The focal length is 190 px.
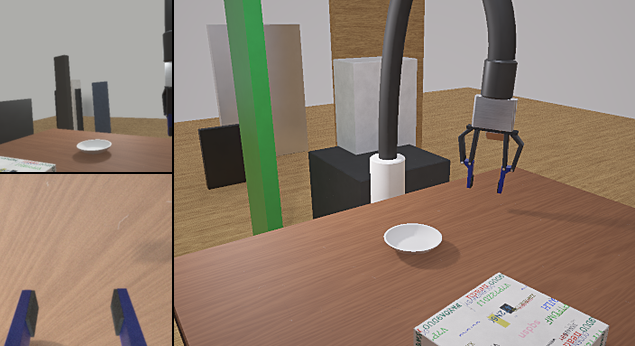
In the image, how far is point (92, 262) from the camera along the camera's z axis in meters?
0.160

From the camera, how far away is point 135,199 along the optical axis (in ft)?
0.413

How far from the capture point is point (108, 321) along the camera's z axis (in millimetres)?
222

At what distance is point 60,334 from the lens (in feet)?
0.802

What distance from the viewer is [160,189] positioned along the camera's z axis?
12.2 cm

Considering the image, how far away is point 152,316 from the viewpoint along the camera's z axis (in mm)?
215

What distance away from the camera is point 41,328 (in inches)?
9.20
